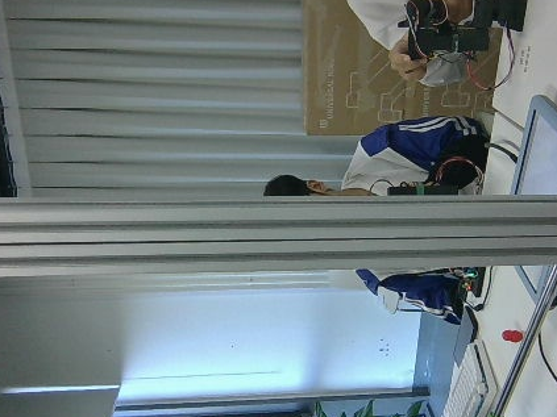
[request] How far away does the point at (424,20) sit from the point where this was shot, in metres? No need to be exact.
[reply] About 1.15 m from the camera.
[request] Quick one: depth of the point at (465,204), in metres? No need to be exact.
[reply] The depth is 0.53 m.
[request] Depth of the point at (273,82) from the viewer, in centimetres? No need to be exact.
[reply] Roughly 338 cm from the viewpoint.
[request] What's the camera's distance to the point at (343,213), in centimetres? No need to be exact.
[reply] Somewhere near 52 cm.
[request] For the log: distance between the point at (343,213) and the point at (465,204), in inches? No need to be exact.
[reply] Around 4 in.
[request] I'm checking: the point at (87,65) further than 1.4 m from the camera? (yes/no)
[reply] Yes.
